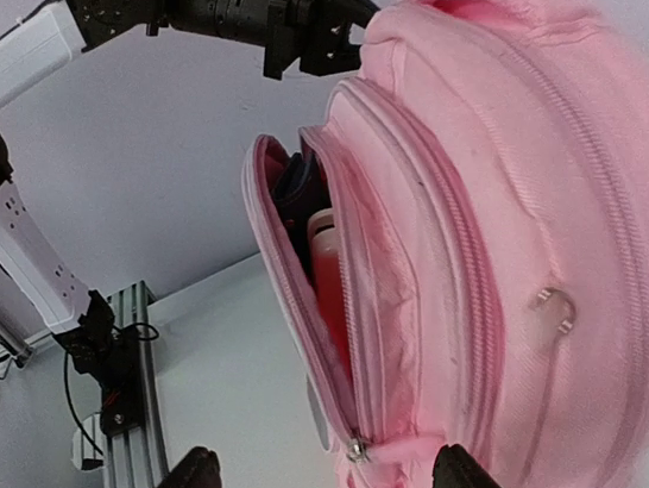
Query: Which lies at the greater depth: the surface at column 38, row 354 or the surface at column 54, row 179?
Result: the surface at column 38, row 354
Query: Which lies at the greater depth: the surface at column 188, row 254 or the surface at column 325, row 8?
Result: the surface at column 188, row 254
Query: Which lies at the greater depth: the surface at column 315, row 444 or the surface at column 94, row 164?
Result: the surface at column 94, row 164
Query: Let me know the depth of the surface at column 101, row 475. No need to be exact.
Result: It's 43 centimeters away.
